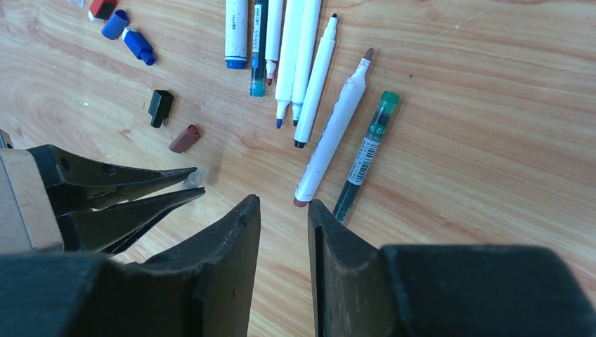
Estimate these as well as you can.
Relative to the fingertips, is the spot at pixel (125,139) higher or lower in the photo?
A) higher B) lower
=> A)
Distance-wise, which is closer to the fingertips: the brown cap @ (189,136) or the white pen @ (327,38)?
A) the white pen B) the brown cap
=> A)
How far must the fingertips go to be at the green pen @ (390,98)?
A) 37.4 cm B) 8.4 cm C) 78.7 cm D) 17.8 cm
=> B)
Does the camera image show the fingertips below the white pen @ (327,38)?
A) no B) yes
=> B)
